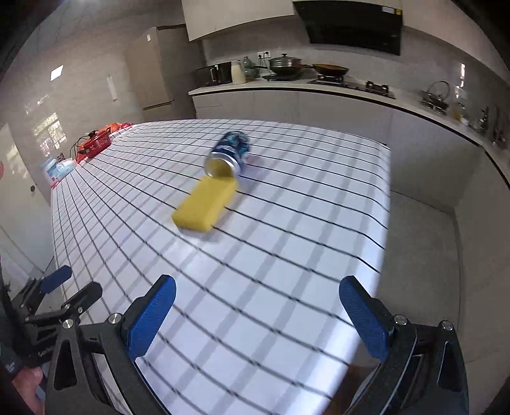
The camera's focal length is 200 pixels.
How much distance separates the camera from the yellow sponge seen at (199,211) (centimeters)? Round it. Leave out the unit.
26

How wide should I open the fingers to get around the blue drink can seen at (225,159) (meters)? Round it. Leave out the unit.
0.06

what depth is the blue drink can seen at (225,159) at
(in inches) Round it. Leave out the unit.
12

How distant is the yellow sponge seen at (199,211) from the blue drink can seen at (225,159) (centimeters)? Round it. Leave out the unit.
9

